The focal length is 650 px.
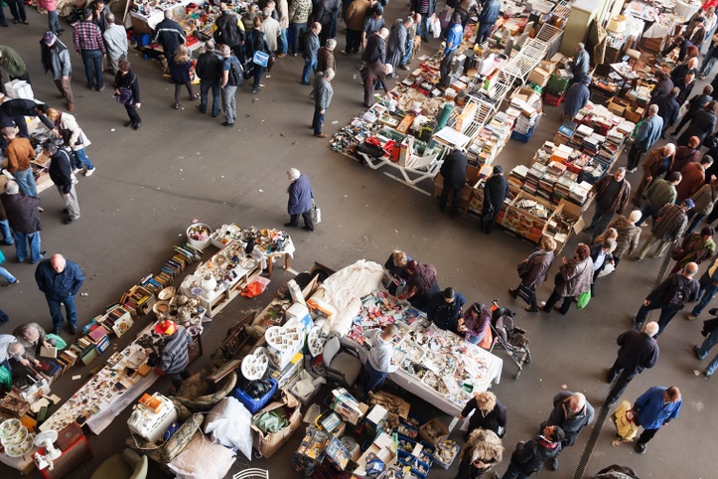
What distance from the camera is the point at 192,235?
11.0 m

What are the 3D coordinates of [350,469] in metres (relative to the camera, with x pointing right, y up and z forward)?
(-0.11, -3.00, 8.40)

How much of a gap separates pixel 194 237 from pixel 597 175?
25.2 feet

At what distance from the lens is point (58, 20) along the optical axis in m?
15.3

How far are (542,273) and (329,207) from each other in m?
4.23

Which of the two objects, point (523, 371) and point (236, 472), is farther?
point (523, 371)

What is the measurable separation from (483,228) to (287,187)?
382 centimetres

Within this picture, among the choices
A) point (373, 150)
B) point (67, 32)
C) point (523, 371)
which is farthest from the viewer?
point (67, 32)

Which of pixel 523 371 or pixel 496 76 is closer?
pixel 523 371

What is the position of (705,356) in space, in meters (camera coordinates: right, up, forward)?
(5.82, -1.96, 10.61)

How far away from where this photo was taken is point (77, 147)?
11.8 m

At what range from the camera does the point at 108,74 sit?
14.7m

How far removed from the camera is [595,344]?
10.6 meters

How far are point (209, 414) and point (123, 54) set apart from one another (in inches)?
350

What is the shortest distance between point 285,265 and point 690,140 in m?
8.00

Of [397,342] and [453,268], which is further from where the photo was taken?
[453,268]

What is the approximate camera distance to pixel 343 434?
8.76 metres

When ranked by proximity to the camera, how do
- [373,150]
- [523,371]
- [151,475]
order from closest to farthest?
[151,475] → [523,371] → [373,150]

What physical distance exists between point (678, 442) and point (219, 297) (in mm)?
7315

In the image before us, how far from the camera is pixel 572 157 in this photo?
42.4 ft

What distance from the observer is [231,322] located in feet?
33.6

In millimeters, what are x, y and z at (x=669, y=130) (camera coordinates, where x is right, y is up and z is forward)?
(7381, 2579, 15151)

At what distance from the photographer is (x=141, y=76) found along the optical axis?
14812 mm
